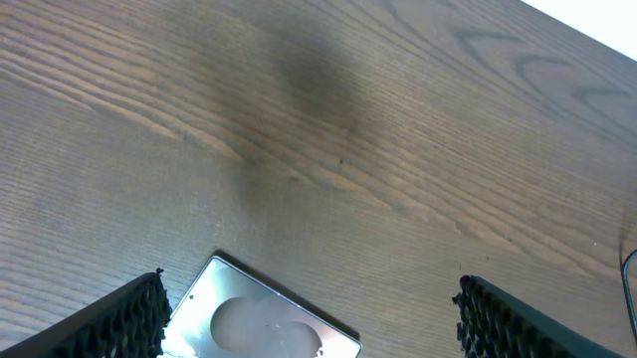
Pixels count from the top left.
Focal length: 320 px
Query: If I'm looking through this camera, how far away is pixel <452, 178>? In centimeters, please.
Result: The camera is 37 cm from pixel <452, 178>.
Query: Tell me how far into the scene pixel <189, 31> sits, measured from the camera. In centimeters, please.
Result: It's roughly 32 cm from the lens.
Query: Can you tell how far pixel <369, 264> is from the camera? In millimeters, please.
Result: 327 mm from the camera.
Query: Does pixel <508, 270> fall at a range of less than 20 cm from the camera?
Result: No.
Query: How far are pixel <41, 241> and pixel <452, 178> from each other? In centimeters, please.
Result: About 40 cm, straight-line.
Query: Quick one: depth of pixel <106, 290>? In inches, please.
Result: Roughly 10 in from the viewpoint.
